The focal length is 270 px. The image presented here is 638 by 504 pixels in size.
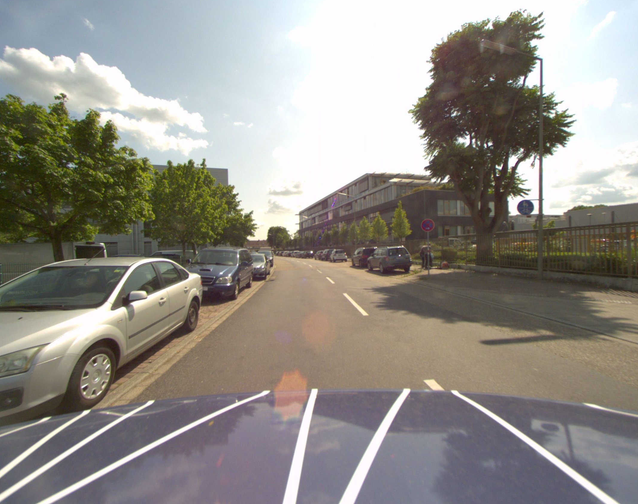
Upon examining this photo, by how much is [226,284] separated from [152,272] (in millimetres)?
4083

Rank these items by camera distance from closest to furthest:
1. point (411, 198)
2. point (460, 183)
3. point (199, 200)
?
point (460, 183) → point (199, 200) → point (411, 198)

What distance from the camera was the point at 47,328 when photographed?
108 inches

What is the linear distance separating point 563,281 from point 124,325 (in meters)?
12.9

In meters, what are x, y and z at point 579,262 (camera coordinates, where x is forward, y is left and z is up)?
(10.63, -10.00, -0.40)

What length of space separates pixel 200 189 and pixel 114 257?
8.48 m

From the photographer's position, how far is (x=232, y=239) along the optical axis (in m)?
35.0

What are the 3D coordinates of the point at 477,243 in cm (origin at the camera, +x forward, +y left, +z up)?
(1475, -850, 47)

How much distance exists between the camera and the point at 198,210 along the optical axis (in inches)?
820

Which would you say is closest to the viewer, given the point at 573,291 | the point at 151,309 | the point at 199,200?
the point at 151,309

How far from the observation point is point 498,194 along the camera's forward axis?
15.5 meters

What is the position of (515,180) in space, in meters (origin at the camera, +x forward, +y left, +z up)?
(14.81, -10.55, 3.84)

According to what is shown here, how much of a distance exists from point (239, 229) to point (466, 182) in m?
24.0

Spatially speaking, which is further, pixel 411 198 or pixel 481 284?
pixel 411 198

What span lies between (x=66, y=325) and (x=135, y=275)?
1134 millimetres

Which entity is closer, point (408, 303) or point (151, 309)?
point (151, 309)

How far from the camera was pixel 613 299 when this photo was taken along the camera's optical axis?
7.73 meters

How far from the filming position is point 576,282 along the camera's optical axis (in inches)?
370

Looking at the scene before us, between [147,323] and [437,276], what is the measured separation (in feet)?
45.0

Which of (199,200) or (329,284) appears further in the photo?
(199,200)

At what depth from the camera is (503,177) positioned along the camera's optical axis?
15.6 metres

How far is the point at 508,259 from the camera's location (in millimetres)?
14027

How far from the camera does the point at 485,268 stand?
46.9 ft
